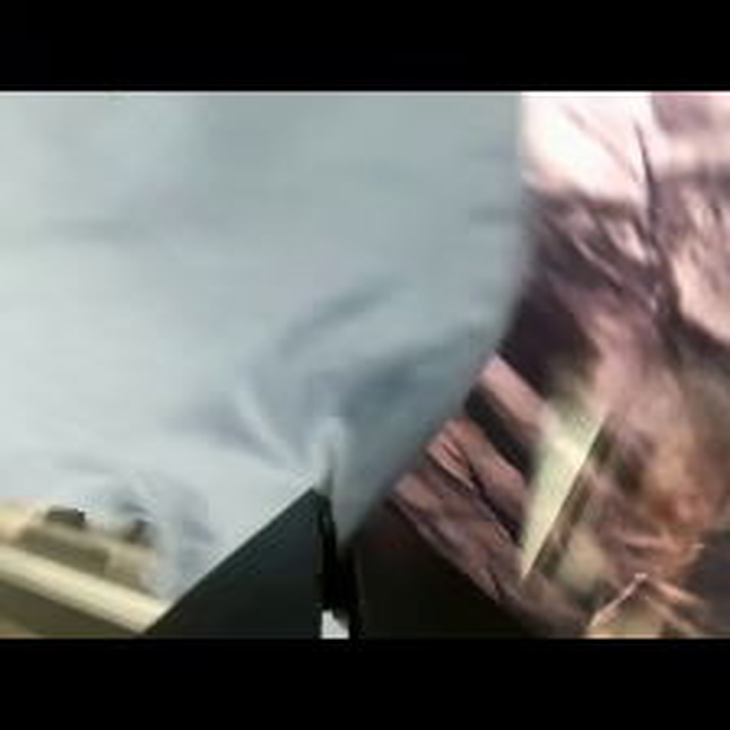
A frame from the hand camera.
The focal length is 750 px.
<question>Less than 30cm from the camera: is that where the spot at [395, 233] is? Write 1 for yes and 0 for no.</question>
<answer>1</answer>
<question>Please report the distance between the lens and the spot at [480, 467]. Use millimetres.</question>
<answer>218mm</answer>
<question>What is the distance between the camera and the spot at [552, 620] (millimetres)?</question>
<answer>253mm</answer>
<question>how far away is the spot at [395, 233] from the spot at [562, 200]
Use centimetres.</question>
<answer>3.8cm</answer>
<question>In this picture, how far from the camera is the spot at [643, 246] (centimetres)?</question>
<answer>14.3cm</answer>
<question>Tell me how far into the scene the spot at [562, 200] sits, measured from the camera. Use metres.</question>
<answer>0.145m</answer>
